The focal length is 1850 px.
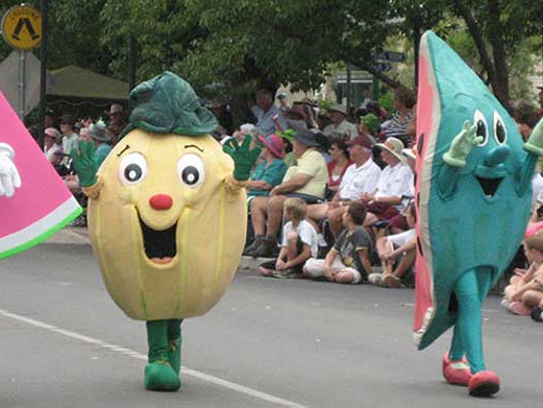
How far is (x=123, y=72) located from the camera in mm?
29938

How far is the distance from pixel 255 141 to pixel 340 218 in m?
2.20

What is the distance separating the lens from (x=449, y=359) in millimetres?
11109

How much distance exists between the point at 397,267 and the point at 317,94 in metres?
39.3

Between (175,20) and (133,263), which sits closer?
(133,263)

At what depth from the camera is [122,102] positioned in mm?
35357

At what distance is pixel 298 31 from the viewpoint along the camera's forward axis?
73.9 feet

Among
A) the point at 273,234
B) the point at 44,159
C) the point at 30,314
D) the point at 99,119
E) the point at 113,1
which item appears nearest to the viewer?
the point at 44,159

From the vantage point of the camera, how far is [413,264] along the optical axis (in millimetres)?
18822

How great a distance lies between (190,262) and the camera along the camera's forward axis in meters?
10.3

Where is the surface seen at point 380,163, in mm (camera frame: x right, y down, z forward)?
(1232, -458, 20883)

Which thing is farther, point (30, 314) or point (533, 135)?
point (30, 314)

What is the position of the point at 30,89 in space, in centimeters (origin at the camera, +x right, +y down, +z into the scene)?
(-344, -164, 2649)

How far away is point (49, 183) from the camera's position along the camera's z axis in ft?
33.7

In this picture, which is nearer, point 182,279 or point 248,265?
point 182,279

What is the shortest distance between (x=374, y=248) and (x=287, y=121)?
4.53m

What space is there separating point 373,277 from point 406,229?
2.20 ft

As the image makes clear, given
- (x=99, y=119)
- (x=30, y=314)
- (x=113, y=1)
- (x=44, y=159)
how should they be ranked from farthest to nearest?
(x=99, y=119), (x=113, y=1), (x=30, y=314), (x=44, y=159)

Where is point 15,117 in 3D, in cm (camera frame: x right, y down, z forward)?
(-142, -48, 1026)

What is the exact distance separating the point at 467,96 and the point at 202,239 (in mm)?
1821

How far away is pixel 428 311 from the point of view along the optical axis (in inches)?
429

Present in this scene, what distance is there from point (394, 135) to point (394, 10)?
210cm

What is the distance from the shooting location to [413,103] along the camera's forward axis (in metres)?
21.0
